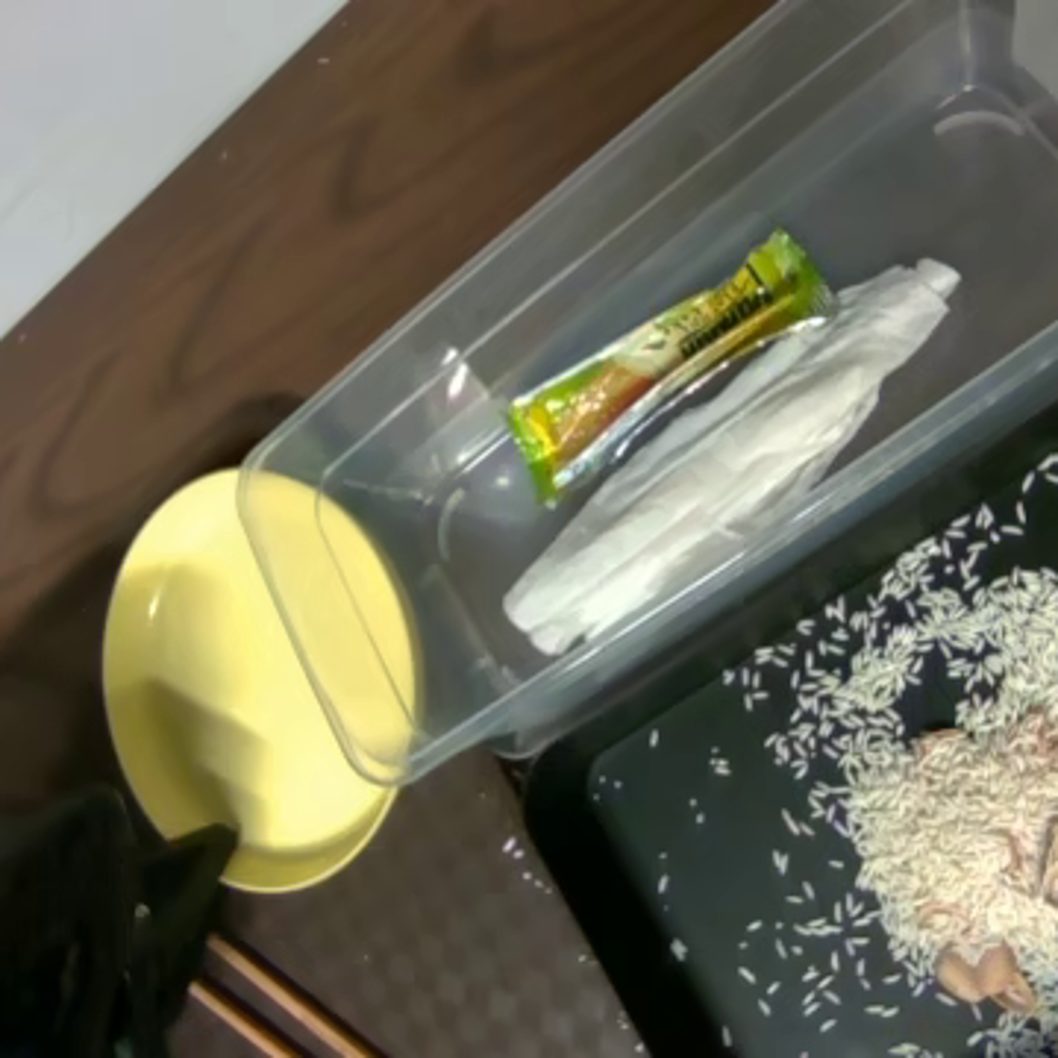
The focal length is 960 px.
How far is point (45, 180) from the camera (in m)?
0.47
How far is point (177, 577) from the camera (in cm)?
47.2
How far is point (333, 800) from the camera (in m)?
0.42
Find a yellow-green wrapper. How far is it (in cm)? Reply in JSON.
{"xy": [736, 312], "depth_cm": 35.6}
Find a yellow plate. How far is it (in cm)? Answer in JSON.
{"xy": [227, 747], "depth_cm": 45.1}
